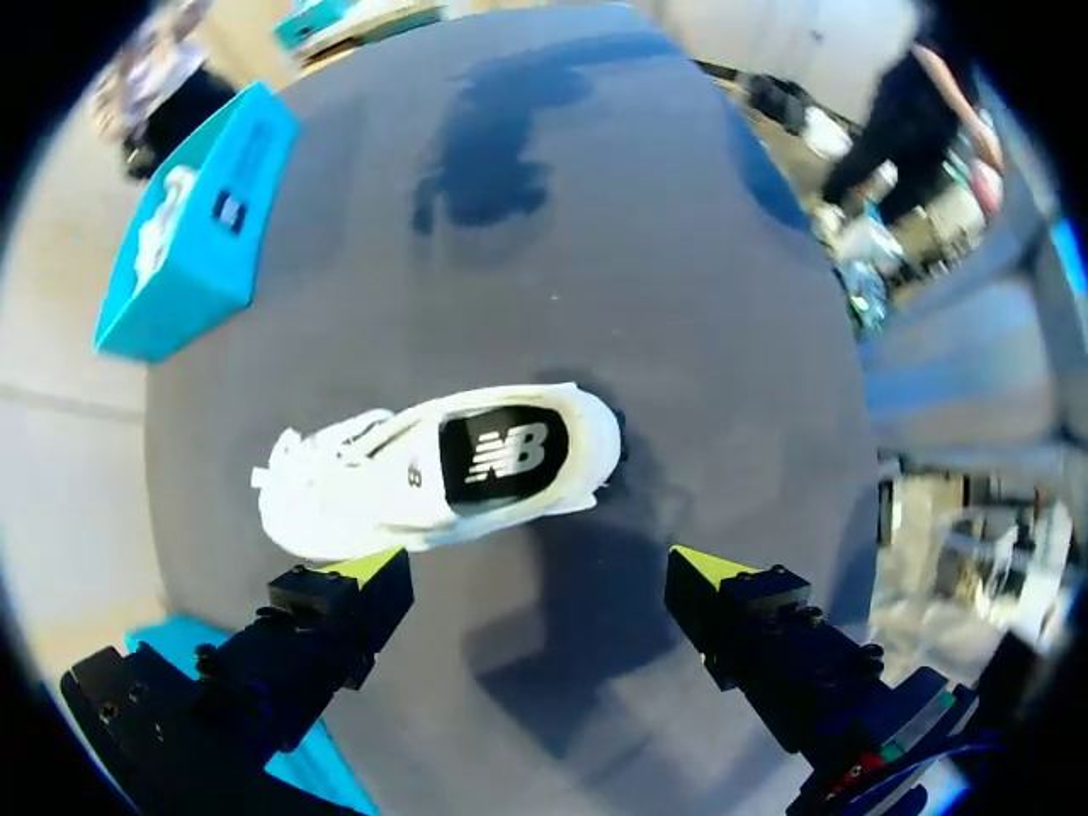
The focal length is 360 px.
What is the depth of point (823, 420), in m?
0.255
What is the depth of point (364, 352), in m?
0.285
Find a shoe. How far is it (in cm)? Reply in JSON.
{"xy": [454, 468], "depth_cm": 23.0}
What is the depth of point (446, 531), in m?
0.174
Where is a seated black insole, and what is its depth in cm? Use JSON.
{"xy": [507, 451], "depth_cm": 22.9}
